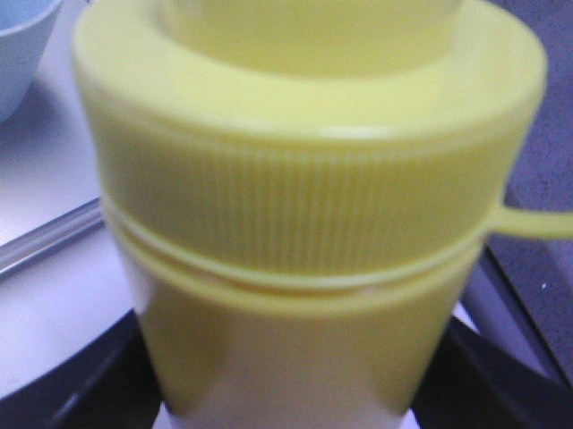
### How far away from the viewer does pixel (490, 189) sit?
~0.143 meters

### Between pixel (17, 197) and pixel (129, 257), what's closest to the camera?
pixel (129, 257)

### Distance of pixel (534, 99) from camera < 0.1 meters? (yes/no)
no

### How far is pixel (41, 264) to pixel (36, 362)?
~0.045 meters

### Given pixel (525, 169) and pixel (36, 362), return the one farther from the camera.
pixel (525, 169)

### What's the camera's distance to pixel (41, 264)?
~0.217 meters

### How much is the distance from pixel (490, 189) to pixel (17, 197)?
~0.187 meters

